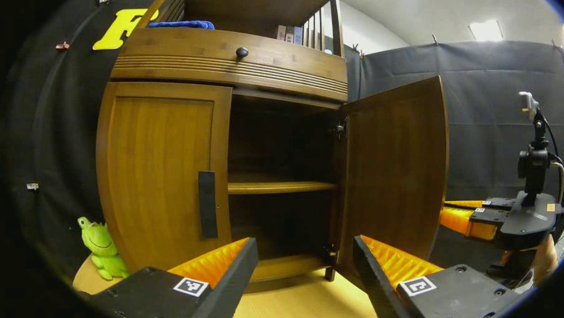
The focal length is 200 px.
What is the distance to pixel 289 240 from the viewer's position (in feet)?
2.325

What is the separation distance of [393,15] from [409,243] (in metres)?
2.659

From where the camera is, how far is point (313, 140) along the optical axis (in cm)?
61.7

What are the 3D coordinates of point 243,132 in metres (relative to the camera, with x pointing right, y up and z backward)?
(-0.152, 0.115, -0.768)

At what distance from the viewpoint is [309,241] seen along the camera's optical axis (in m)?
0.645

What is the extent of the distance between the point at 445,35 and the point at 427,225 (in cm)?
289.1

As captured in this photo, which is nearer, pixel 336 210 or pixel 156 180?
pixel 156 180

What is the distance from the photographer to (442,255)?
64.9 cm

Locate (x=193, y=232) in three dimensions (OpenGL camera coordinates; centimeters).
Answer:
(-18.6, -17.5, -36.3)

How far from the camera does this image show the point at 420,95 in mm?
266

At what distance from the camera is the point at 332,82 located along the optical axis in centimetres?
45.6

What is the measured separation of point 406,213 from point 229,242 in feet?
1.182

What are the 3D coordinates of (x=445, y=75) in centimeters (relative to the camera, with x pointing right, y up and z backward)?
(103.6, 59.9, -85.2)

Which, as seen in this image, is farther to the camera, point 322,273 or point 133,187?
point 322,273

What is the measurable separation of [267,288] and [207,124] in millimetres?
546

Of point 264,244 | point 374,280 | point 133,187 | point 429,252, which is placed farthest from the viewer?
point 264,244

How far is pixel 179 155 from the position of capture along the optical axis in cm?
34.7

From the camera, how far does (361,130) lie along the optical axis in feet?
1.355

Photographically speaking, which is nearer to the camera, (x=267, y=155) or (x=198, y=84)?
(x=198, y=84)

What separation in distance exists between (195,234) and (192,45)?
448mm

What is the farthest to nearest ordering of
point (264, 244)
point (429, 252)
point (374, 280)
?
point (264, 244)
point (429, 252)
point (374, 280)

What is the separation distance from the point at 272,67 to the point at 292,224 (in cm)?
67.9

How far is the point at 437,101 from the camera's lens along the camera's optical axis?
0.235m
